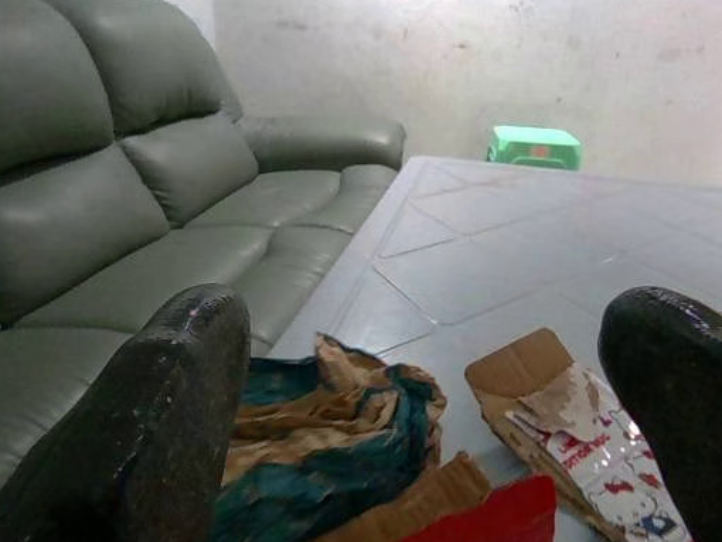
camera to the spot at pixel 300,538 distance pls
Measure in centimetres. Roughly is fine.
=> ~20 cm
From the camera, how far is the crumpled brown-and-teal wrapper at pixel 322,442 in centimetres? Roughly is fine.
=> ~22 cm
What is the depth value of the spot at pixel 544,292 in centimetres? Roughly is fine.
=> ~43 cm
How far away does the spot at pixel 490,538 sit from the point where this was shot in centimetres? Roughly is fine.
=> ~18 cm
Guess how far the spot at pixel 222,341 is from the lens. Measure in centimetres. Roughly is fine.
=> ~9 cm
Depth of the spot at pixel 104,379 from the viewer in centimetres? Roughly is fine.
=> ~7 cm
